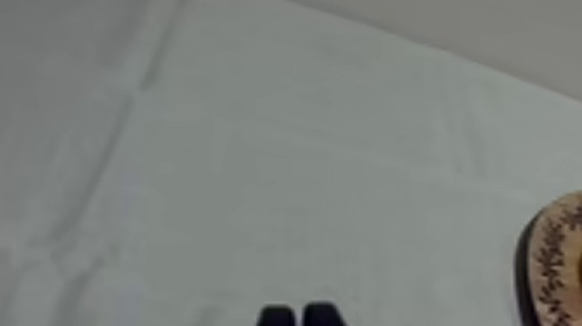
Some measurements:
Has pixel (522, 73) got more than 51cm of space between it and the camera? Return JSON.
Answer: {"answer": true}
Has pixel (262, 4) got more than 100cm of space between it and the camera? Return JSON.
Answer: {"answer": false}
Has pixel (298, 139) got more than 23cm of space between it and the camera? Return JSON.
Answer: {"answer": true}
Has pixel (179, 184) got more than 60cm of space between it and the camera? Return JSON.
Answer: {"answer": false}
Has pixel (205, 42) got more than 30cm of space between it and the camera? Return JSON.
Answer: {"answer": true}
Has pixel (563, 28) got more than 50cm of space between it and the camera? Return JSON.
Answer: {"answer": true}
